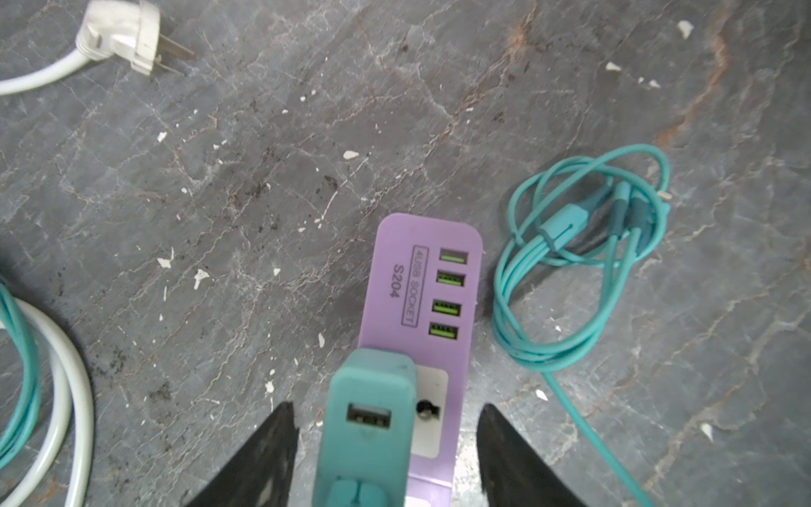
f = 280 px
After turning the picture upside down, would the purple power strip end up nearer the top edge than the teal charger?
=> No
After a quarter turn clockwise of the image, which of the teal charger or the purple power strip lies closer to the right edge?
=> The purple power strip
